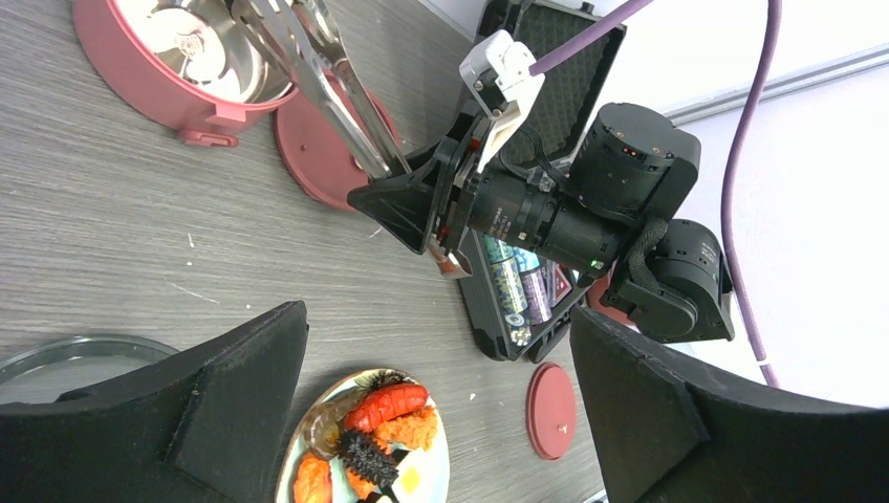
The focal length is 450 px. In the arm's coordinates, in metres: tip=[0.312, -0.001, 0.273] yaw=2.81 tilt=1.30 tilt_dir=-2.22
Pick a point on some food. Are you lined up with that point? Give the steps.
Food: at (390, 402)
Going straight down, the gripper lands at: (164, 348)
Offset right in the image ~ 0.184 m
Offset up in the image ~ -0.039 m
Image right, in the arm's axes = (cos(yaw), sin(yaw)) = (cos(2.81), sin(2.81)) = (-0.946, 0.326)
Image up, in the arm's axes = (-sin(yaw), cos(yaw)) = (-0.326, -0.946)
Move = offset right * image right + offset up * image up = 0.184 * (-0.946, 0.326) + (-0.039) * (-0.326, -0.946) = (-0.161, 0.097) m
Goal = tip + move = (0.312, -0.001) + (-0.161, 0.097) = (0.151, 0.096) m
Distance to move = sqrt((-0.161)**2 + 0.097**2) = 0.188 m
Lined up (within 0.02 m)? 0.188 >= 0.02, so no
